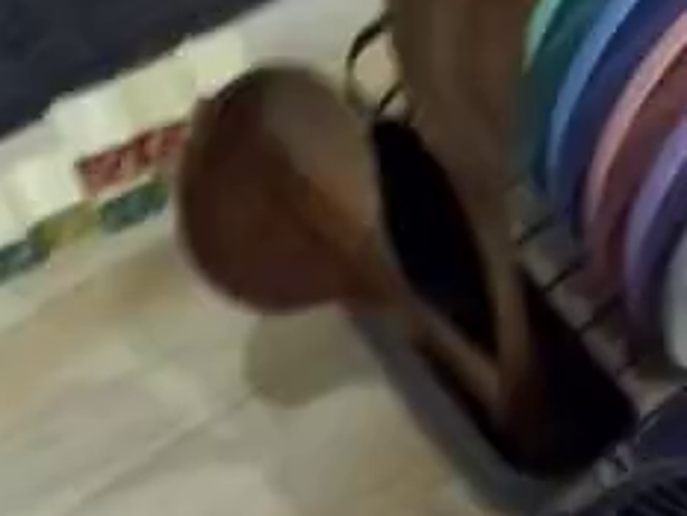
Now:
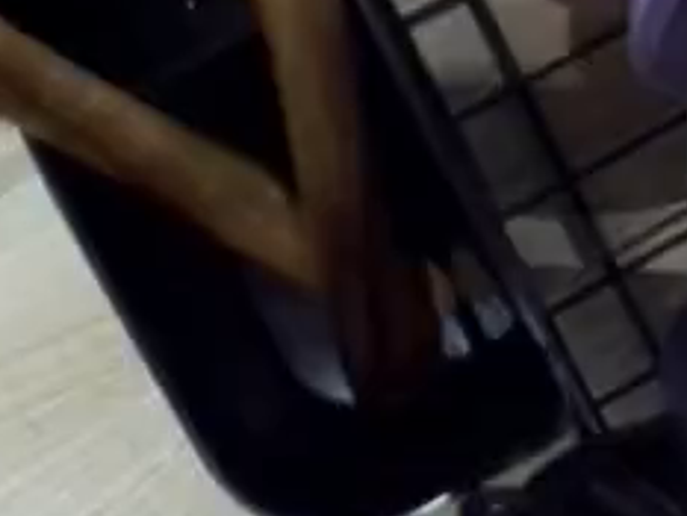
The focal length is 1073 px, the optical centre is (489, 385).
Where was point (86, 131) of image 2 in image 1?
[435, 338]
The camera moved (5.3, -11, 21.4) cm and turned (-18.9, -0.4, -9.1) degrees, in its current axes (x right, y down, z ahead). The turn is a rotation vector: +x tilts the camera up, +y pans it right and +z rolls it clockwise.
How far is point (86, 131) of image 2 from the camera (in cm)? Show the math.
Match in image 1: (435, 338)
Lens distortion: small
Without the rotation = (435, 338) rotated by (18.9, 0.4, 9.1) degrees = (477, -42)
Shift in x = 477 - 86 = 391 px
Pixels from centre = 477 - 489 = -12 px
Depth = (focal length * move right - pixels from centre * move ahead) / shift = (1073 * 5.3 - (-12) * 21.4) / 391 = (5686.9 - (-256.8)) / 391 = 5943.7 / 391 = 15.2 cm
